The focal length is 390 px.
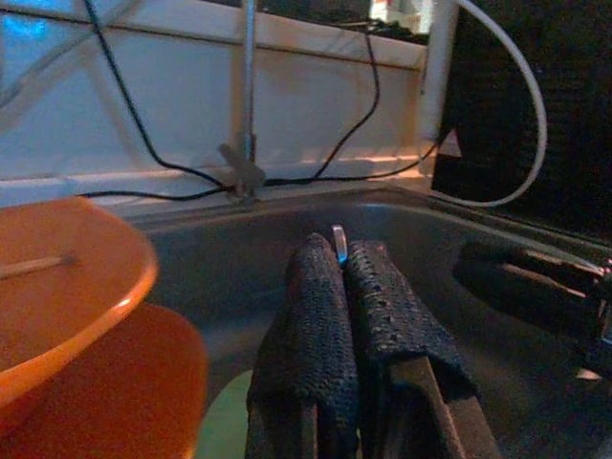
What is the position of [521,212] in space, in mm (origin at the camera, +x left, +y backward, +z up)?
(-286, -520, 28)

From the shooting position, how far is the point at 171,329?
19.8 cm

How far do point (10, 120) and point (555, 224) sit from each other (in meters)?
0.626

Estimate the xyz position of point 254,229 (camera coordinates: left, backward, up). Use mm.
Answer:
(72, -497, 4)

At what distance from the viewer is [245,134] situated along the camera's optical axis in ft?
1.652

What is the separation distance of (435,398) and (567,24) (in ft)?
1.772

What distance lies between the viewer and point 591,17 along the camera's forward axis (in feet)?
1.379

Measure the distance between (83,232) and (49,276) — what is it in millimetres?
28

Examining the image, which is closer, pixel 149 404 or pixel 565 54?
pixel 149 404

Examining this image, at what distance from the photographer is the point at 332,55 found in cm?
57.1

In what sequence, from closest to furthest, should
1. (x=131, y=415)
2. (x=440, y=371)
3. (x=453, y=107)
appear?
(x=440, y=371), (x=131, y=415), (x=453, y=107)

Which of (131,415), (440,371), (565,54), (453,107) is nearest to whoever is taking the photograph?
(440,371)

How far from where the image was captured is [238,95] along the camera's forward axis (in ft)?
1.663

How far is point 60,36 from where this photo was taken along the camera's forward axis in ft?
1.228

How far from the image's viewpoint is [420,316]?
0.216 feet

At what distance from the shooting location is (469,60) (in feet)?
1.734

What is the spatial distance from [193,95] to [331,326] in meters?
0.474

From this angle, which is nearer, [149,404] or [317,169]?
[149,404]

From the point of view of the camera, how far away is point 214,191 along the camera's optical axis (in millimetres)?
513

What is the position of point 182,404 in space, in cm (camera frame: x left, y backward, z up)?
(5.4, -16.3, -7.2)

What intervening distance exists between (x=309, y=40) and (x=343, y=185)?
221 mm

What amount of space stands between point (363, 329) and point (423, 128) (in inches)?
23.40

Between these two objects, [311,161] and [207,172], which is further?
[311,161]
